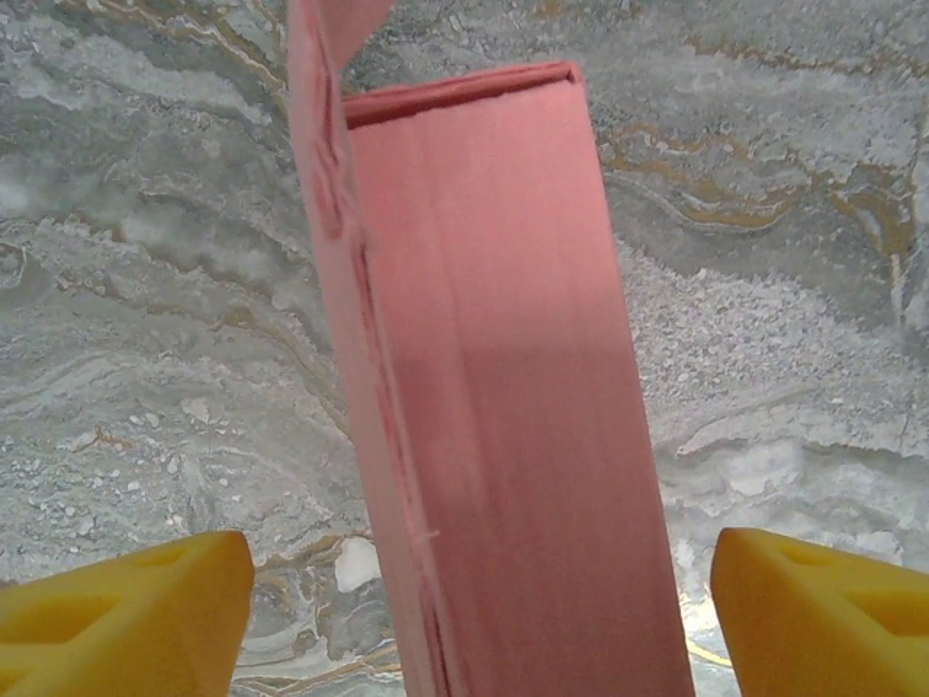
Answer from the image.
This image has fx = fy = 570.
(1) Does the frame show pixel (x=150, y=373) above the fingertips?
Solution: Yes.
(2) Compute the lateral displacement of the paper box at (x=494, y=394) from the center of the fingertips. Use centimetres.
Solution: Probably 0.2 centimetres to the right.
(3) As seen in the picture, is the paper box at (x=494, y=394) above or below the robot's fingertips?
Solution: The paper box at (x=494, y=394) appears above the robot's fingertips in the picture.
